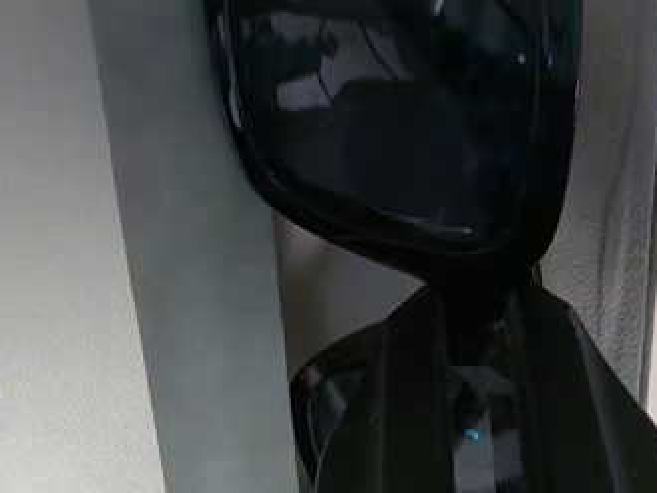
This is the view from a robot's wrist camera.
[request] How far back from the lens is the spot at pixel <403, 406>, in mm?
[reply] ~99 mm
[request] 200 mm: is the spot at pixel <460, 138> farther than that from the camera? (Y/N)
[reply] N
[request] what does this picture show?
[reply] a close-up of what looks like glossy black sunglasses held by a dark gripper, with pale and grey surfaces behind them.
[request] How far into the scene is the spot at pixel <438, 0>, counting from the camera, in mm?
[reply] ~107 mm
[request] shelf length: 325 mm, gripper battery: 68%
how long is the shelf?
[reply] the shelf is 325 mm long.
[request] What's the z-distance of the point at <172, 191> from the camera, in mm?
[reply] ~118 mm
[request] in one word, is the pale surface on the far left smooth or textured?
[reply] textured
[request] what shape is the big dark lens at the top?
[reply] it's roughly a square with rounded corners.
